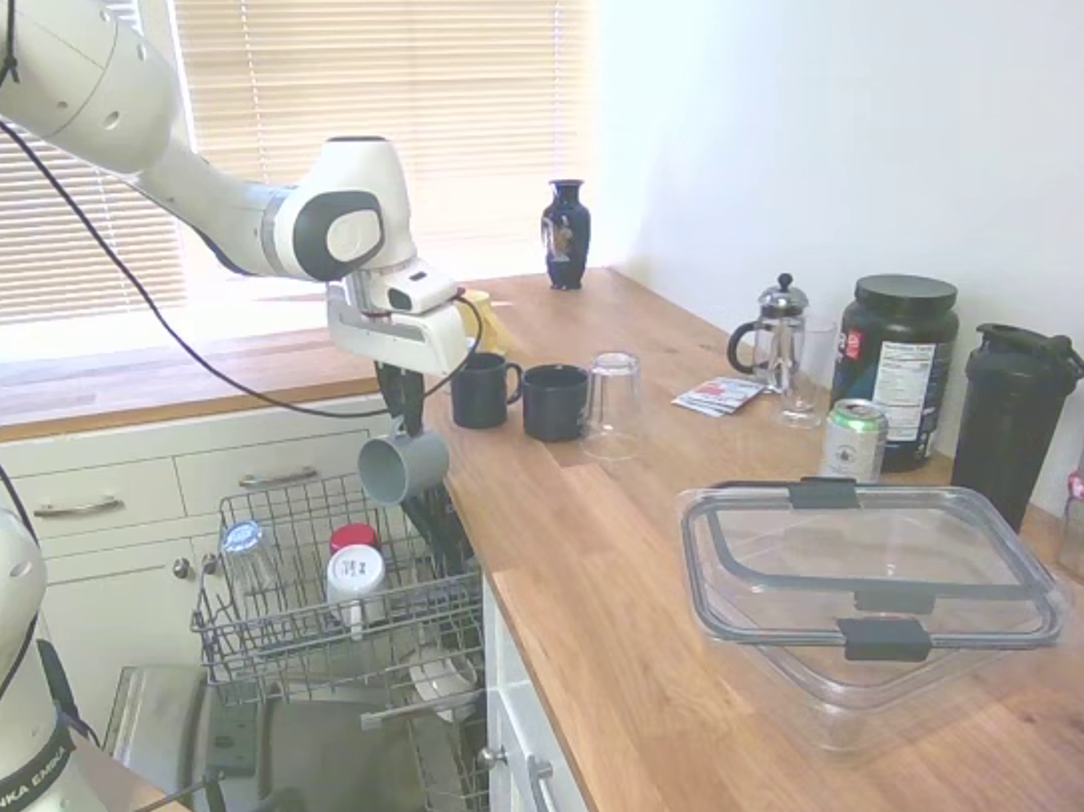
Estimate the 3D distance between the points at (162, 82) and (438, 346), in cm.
36.6
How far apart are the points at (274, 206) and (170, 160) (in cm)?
10.1
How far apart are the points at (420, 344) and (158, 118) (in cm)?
35.8
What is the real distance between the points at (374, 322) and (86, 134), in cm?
38.8
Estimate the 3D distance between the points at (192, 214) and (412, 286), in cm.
23.0
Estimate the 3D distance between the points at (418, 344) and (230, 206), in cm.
24.1
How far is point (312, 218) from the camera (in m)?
0.736
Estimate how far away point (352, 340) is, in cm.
94.2
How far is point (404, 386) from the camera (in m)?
0.922
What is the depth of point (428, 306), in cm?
82.4
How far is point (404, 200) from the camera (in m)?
0.829
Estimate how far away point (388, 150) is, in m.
0.807
